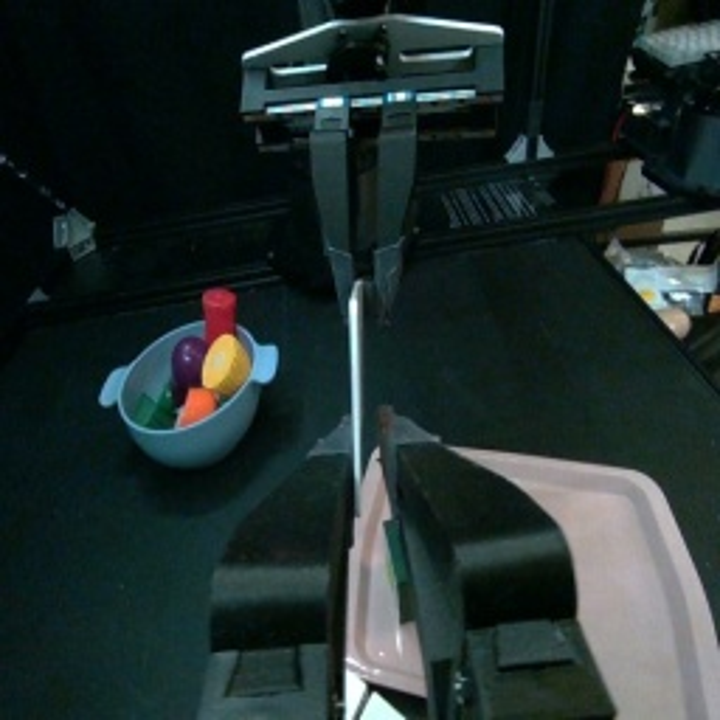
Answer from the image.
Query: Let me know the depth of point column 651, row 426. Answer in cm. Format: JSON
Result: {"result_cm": 38.0}
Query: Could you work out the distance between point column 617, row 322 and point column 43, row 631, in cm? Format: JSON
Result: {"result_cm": 56.2}
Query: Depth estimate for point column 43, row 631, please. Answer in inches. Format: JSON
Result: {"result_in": 12.7}
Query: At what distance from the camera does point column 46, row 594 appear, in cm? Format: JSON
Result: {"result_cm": 34.1}
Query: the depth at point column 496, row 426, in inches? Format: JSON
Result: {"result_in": 15.7}
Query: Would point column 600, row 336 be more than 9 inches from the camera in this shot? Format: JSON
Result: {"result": true}
